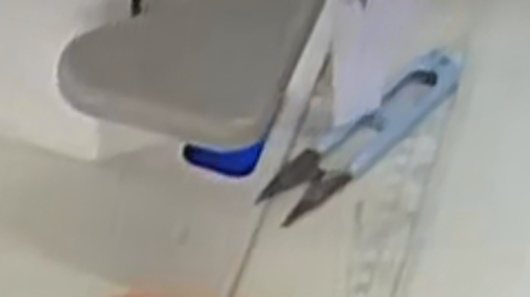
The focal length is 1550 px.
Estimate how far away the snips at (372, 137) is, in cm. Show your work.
Edge pixels: (260, 203), (451, 52)
Physical size ~ 9.4 cm
Size in pixels = sqrt((451 - 260)**2 + (203 - 52)**2) = 243 px
Distance = focal length * physical size / size in pixels = 1550 * 9.4 / 243 = 60.0 cm
